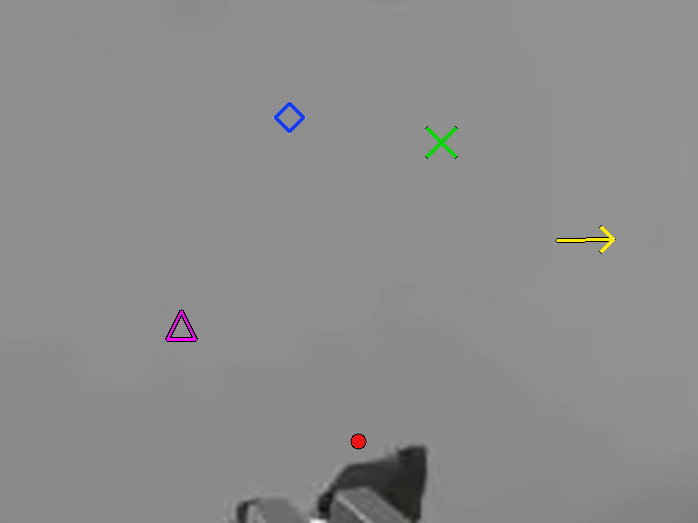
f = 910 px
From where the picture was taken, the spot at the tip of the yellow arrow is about 62 centimeters away.
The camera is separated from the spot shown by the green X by 63 centimeters.
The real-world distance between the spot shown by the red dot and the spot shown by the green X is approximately 23 centimeters.
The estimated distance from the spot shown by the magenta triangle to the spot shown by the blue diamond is 17 centimeters.
